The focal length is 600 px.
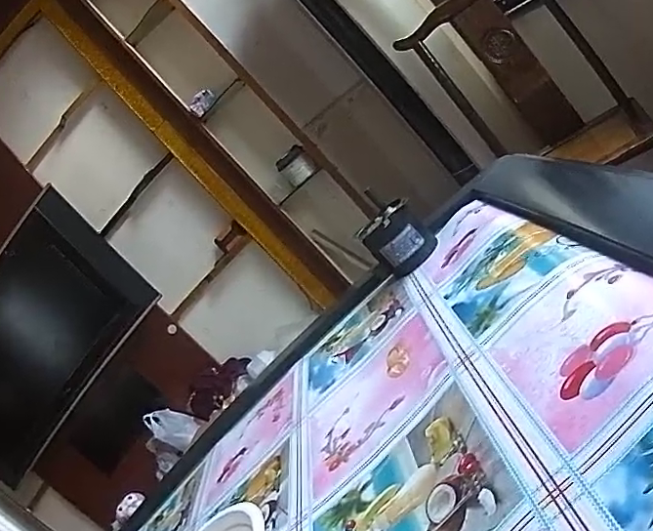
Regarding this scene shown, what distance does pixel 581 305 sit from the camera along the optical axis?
28.8 cm

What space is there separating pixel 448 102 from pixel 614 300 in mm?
1821

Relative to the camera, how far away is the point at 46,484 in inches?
104.46

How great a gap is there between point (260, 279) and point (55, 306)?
0.90m

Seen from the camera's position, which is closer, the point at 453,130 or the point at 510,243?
the point at 510,243

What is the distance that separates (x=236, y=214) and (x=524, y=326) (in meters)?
2.18

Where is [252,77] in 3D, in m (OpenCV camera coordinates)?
(-0.315, -0.722, 2.232)

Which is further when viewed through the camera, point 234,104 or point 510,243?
point 234,104

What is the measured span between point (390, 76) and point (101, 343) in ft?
5.07

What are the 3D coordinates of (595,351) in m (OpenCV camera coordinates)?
(0.120, 0.037, 0.247)

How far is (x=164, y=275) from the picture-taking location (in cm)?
251.4

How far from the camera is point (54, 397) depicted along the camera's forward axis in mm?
2474

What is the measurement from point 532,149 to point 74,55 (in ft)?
6.28

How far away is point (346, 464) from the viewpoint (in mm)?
374

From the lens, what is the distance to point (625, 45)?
131.1 cm

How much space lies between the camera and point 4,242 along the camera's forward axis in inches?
94.31

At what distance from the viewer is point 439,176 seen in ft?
7.74

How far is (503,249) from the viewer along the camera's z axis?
435 millimetres

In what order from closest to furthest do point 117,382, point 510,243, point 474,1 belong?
point 510,243 < point 474,1 < point 117,382

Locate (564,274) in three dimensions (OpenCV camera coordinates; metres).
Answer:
(0.137, 0.003, 0.330)

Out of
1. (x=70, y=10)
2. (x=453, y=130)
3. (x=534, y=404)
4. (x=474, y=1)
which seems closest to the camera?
(x=534, y=404)

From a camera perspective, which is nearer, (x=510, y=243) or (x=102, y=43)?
(x=510, y=243)

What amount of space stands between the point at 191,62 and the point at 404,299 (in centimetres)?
204.5
